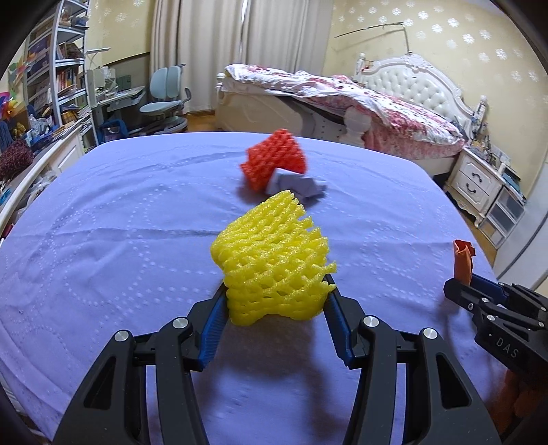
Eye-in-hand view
[request] Locate a purple tablecloth and estimate the distance from the camera (cm). If something is missing from the image, reply "null".
[reply] [120, 223], 17.9 centimetres
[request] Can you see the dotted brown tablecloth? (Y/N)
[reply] N
[request] Where in the image can you see the chair? If something is missing from the image, reply "null".
[reply] [168, 99]
[request] Any bed in view? (Y/N)
[reply] Y
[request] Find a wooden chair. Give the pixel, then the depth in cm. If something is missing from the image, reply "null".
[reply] null
[request] Judging from the image, how far is the point at [243, 84] from the point at [255, 101]?
[reply] 18.9 centimetres
